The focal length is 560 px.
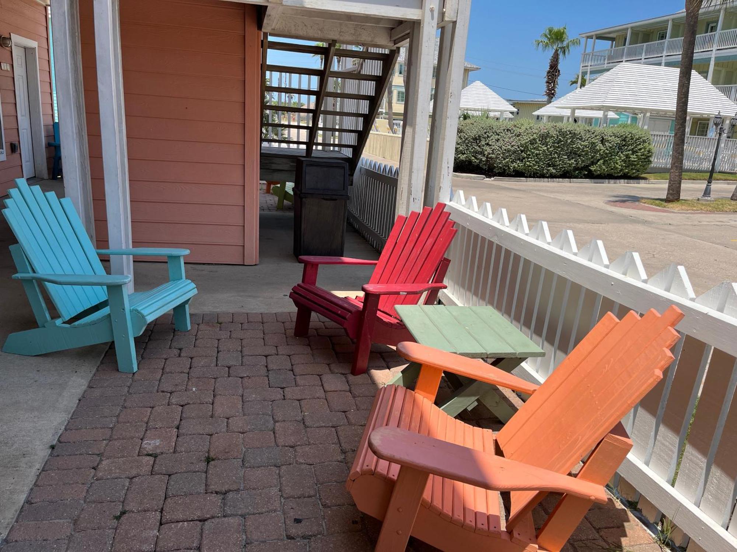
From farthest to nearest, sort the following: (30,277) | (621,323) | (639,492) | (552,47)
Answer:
(552,47) → (30,277) → (639,492) → (621,323)

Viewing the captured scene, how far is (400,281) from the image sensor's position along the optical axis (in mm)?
3707

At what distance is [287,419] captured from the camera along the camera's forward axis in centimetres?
274

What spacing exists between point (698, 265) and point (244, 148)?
620cm

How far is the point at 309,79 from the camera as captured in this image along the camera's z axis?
24.0 ft

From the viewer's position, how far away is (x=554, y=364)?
116 inches

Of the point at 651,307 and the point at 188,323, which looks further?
the point at 188,323

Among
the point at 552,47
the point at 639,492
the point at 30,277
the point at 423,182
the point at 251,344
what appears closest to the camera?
the point at 639,492

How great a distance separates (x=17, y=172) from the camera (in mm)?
9016

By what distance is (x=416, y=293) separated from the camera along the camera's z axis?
327 cm

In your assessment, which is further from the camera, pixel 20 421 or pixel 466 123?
pixel 466 123

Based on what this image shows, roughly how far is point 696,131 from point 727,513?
33243mm

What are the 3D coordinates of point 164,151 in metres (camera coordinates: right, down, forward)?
(-1.92, -1.17, 5.22)

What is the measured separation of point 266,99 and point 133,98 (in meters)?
3.88

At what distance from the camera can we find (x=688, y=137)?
21219mm

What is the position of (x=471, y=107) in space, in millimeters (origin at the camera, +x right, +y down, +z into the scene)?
(4606, -7513, 24766)

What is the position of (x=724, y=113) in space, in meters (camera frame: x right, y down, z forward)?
(12.92, -5.89, 20.16)

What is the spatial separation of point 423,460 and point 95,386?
6.94 feet

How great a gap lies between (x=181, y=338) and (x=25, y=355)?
0.87 m

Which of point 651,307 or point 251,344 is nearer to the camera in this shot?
point 651,307

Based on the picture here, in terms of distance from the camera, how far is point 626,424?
7.86ft

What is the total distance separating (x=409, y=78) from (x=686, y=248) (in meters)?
6.18

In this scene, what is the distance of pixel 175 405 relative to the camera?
2.79 m
